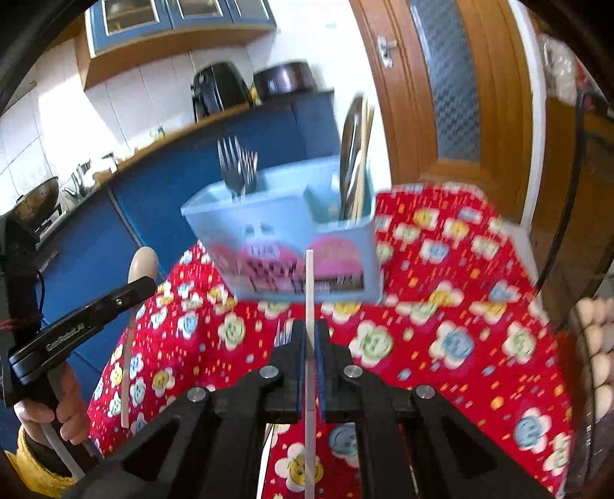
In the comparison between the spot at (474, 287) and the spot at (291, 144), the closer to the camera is the spot at (474, 287).
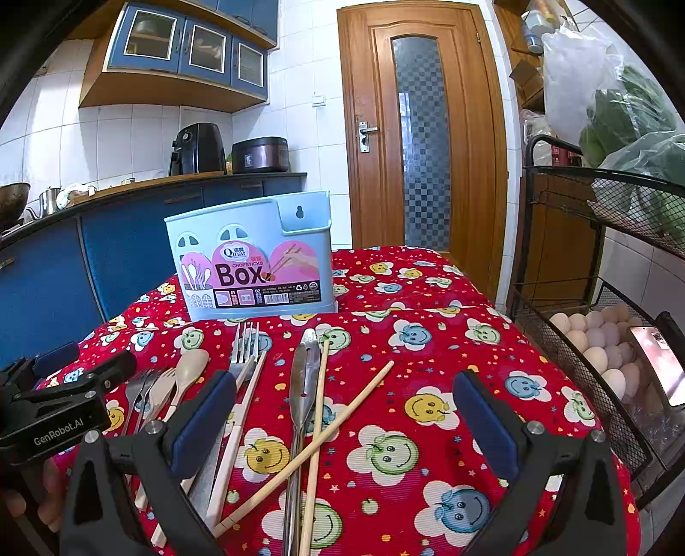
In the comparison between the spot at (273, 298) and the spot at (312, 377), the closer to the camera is the spot at (312, 377).
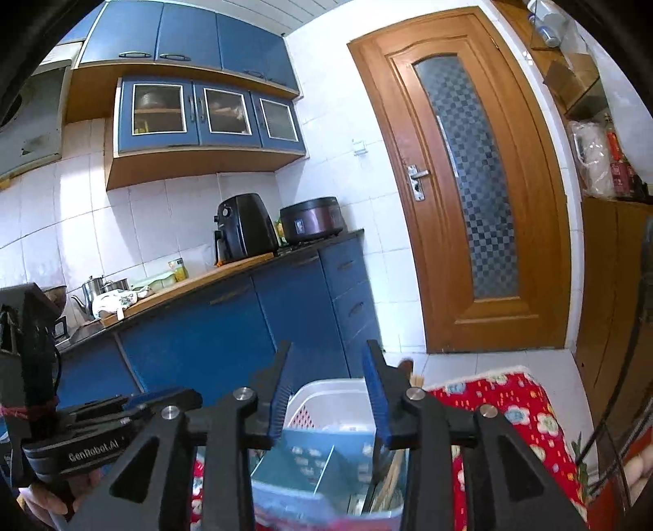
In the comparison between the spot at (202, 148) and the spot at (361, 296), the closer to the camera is the spot at (202, 148).
